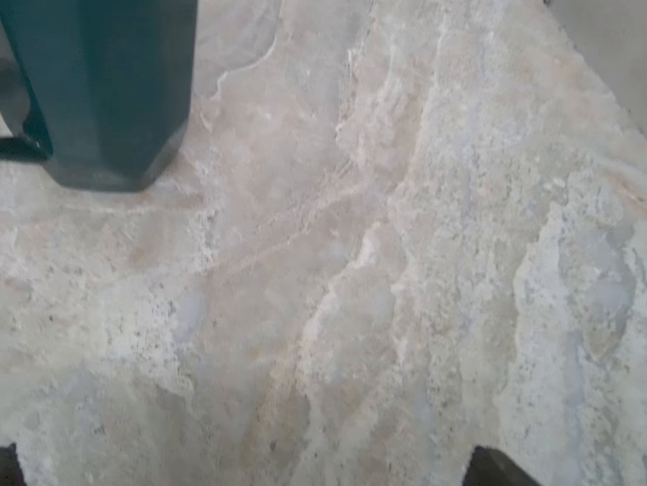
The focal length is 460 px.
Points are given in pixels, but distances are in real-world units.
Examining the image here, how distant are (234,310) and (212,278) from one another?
15 mm

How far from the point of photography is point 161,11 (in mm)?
119

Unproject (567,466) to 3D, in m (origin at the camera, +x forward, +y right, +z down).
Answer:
(0.173, 0.078, 0.068)

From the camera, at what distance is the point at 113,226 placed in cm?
17.5

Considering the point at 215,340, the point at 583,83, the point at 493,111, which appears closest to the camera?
the point at 215,340

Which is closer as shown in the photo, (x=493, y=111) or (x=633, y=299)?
(x=633, y=299)

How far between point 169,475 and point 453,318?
0.387 feet

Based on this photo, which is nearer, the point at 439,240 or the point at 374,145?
the point at 439,240

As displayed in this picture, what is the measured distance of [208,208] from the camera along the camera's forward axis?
0.629ft

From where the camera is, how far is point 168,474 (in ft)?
0.45

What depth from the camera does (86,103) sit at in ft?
0.43

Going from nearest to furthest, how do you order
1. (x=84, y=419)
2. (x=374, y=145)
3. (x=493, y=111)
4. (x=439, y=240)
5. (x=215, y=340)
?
(x=84, y=419), (x=215, y=340), (x=439, y=240), (x=374, y=145), (x=493, y=111)

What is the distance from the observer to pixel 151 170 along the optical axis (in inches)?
6.95

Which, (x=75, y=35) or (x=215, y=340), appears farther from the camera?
(x=215, y=340)

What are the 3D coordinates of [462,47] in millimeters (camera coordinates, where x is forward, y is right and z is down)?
(306, 85, -117)

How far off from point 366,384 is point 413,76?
18.0cm

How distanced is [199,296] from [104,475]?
0.06 meters

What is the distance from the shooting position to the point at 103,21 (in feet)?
0.36

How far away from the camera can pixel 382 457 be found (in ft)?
0.52

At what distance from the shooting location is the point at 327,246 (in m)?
0.20

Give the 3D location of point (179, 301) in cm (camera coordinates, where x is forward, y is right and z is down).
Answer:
(16.6, -5.5, 2.1)

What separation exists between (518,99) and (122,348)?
0.25 meters

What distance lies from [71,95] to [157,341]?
0.272 ft
